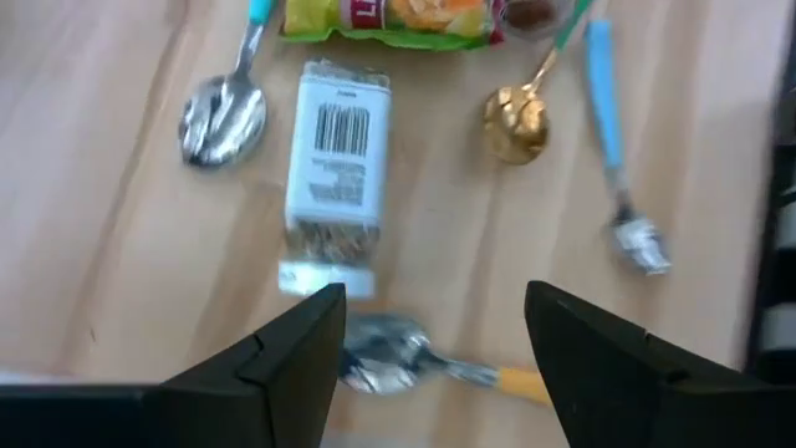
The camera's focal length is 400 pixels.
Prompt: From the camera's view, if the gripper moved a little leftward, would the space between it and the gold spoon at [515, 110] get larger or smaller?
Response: larger

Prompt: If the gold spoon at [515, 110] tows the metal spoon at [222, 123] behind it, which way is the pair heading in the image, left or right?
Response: right

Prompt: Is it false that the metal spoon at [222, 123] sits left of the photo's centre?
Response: no

